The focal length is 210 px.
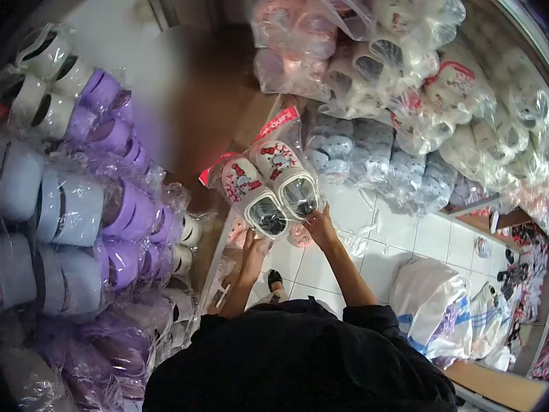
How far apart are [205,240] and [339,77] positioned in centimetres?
58.4

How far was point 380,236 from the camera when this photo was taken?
127.6 centimetres

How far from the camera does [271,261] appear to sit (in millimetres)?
1271

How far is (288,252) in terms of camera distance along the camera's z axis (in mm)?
1282

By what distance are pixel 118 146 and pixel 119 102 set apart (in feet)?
0.328

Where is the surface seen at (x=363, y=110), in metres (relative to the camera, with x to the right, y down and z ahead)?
(0.280, -0.305, 0.581)

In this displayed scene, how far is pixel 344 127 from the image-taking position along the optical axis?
99.8 centimetres

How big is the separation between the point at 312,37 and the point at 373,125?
2.413 ft

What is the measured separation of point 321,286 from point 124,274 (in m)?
1.157

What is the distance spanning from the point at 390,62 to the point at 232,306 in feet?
2.252

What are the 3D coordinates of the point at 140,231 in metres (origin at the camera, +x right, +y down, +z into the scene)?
(-0.188, 0.035, 0.251)

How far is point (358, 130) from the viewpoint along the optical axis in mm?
1008

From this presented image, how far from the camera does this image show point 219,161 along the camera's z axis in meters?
0.453

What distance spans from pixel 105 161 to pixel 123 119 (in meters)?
0.104

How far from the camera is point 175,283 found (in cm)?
42.5

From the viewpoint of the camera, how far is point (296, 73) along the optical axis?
0.524m

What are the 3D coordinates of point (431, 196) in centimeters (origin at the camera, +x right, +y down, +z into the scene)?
(87.9, -5.5, 94.7)

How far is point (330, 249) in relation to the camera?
46.4 centimetres
